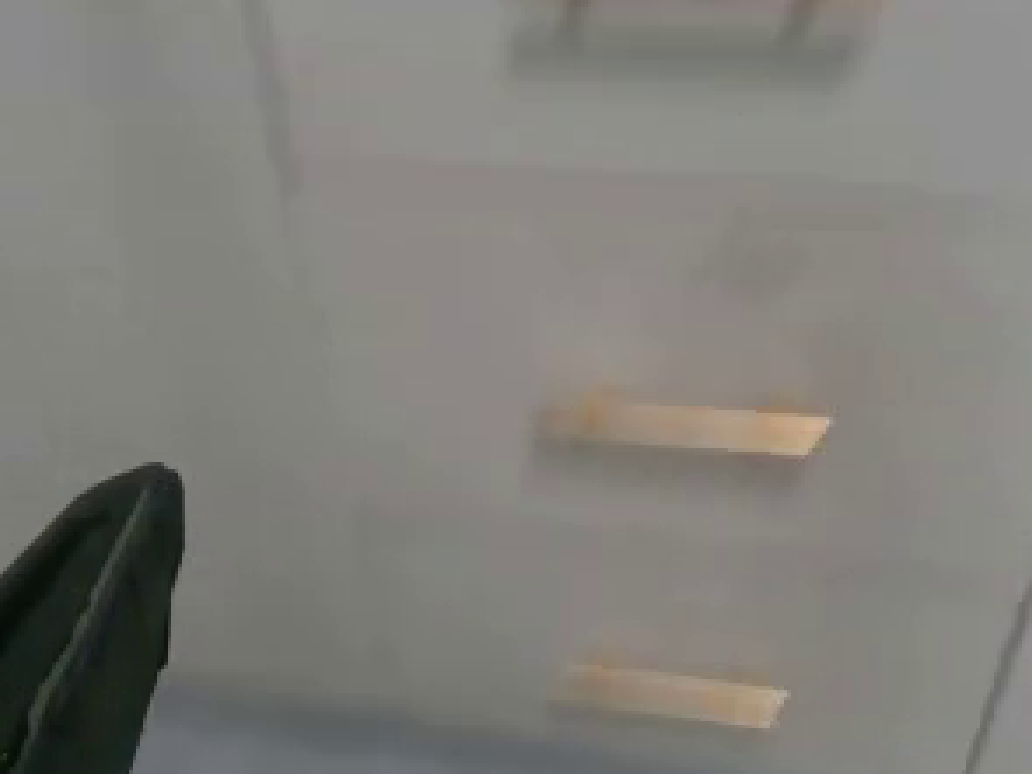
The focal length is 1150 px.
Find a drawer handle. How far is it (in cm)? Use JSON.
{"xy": [603, 688], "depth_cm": 81.0}
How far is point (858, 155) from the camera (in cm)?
50.4
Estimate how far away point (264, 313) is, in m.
0.627
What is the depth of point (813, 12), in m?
0.467
